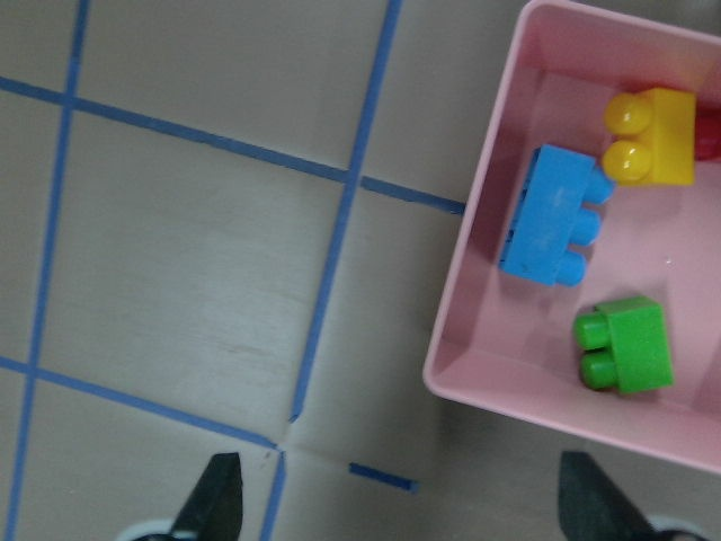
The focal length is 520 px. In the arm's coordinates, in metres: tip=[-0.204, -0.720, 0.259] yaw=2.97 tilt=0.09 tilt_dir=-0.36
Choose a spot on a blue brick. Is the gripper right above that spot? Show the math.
Blue brick: pixel (552, 220)
Where the gripper would land: (408, 310)
Gap right in the picture ≈ 0.103 m
Gap up in the picture ≈ 0.071 m
Picture right, in the arm's axes = (cos(yaw), sin(yaw)) = (cos(2.97), sin(2.97)) = (-0.985, 0.171)
Picture up, in the arm's axes = (-sin(yaw), cos(yaw)) = (-0.171, -0.985)
Move = gap right · picture right + gap up · picture up = 0.103 · (-0.985, 0.171) + 0.071 · (-0.171, -0.985) = (-0.114, -0.052) m
Target = tip + move = (-0.204, -0.720) + (-0.114, -0.052) = (-0.318, -0.772) m
Distance to move = √((-0.114)² + (-0.052)²) = 0.125 m
Lined up (within 0.02 m)? 0.125 ≥ 0.02, so no
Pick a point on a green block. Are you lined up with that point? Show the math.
Green block: pixel (622, 338)
Where the gripper would land: (408, 310)
Gap right in the picture ≈ 0.154 m
Gap up in the picture ≈ -0.016 m
Picture right, in the arm's axes = (cos(yaw), sin(yaw)) = (cos(2.97), sin(2.97)) = (-0.985, 0.171)
Picture up, in the arm's axes = (-sin(yaw), cos(yaw)) = (-0.171, -0.985)
Move = gap right · picture right + gap up · picture up = 0.154 · (-0.985, 0.171) + (-0.016) · (-0.171, -0.985) = (-0.149, 0.042) m
Target = tip + move = (-0.204, -0.720) + (-0.149, 0.042) = (-0.353, -0.678) m
Distance to move = √((-0.149)² + 0.042²) = 0.155 m
Lined up (within 0.02 m)? 0.155 ≥ 0.02, so no
